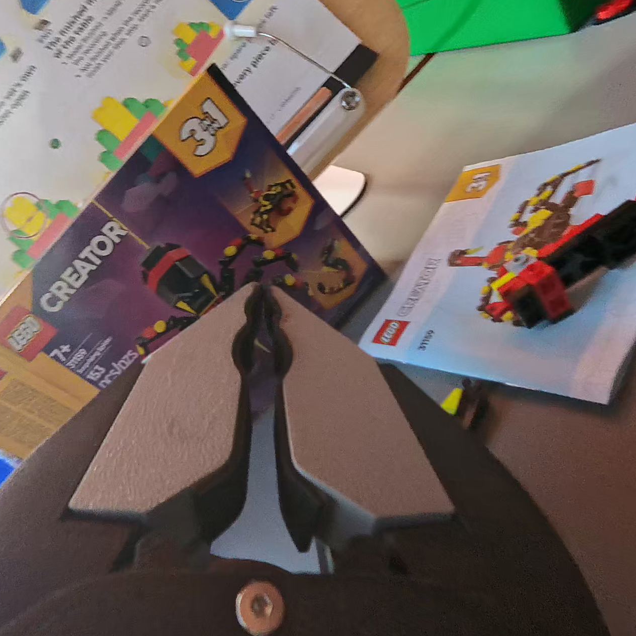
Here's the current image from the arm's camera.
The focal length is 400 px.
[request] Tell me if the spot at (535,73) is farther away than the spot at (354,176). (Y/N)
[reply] N
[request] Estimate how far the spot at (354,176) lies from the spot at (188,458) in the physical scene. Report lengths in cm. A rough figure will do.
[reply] about 32 cm
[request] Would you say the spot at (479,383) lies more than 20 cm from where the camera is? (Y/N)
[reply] N
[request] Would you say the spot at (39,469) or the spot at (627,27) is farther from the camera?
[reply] the spot at (627,27)
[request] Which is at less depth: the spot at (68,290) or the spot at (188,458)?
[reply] the spot at (188,458)
